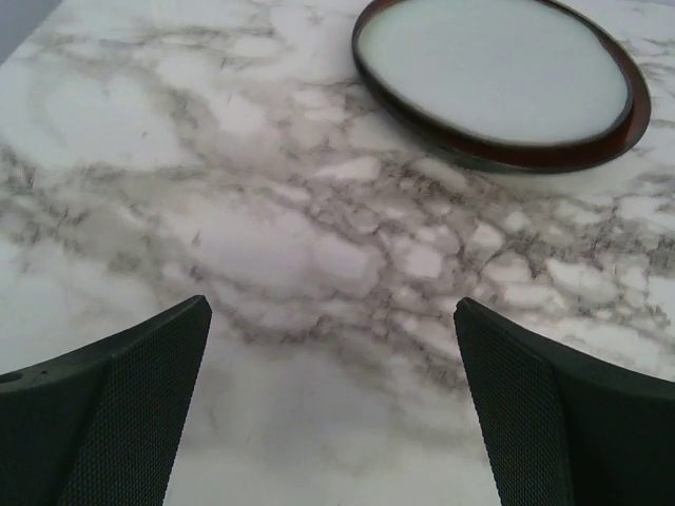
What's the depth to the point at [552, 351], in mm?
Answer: Maybe 94 millimetres.
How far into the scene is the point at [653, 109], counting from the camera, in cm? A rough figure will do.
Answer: Close to 31 centimetres.
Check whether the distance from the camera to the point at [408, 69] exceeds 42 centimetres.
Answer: nope
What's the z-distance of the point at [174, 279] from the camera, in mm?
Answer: 205 millimetres or so.
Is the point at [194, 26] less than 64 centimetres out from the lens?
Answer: yep
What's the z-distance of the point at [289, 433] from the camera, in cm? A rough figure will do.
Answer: The point at [289, 433] sits about 17 centimetres away.
